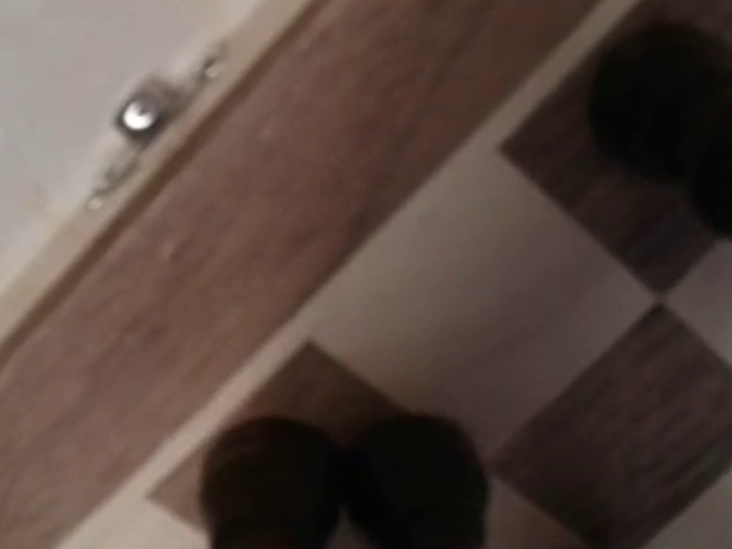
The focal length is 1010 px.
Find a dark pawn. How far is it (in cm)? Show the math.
Pixel: (271, 472)
Edge pixels: (204, 512), (338, 512)
Apparent span = 338 - 204 = 134 px
Real span ≈ 1.6 cm
Depth = focal length * real span / apparent span = 1010 * 1.6 / 134 = 12.1 cm
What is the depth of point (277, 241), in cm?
11.2
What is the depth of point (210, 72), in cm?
12.3
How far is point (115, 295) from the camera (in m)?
0.114
